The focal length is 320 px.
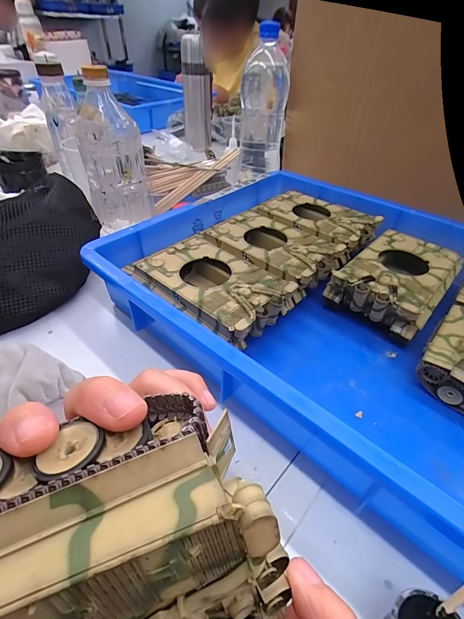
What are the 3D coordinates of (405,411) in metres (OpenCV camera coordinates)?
(0.154, 0.090, 0.282)

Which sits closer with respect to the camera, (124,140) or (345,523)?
(345,523)

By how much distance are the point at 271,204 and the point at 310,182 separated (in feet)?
0.272

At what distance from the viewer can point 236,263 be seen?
1.162ft

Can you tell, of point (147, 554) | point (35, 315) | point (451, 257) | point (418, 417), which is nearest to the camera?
point (147, 554)

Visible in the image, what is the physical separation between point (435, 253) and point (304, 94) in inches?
13.92

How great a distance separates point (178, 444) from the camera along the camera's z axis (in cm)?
9.6

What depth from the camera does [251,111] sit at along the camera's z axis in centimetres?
52.6

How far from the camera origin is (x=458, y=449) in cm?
25.8

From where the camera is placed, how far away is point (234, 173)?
1.977ft

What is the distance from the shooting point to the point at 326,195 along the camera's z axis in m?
0.492

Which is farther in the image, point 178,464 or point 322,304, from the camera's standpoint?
point 322,304

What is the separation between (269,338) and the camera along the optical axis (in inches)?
13.17

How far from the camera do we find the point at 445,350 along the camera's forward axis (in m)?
0.284

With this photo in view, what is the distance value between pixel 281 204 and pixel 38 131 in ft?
1.878

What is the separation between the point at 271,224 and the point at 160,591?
399 millimetres

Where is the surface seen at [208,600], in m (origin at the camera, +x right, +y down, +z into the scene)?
(-0.007, 0.084, 0.092)

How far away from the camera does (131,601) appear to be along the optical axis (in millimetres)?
88

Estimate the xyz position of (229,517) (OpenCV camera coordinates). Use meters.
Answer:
(-0.001, 0.054, 0.082)

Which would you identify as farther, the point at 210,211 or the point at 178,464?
the point at 210,211

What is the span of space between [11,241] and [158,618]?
1.175ft

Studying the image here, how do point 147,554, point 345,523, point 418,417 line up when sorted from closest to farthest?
point 147,554
point 345,523
point 418,417

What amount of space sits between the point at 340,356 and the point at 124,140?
15.23 inches
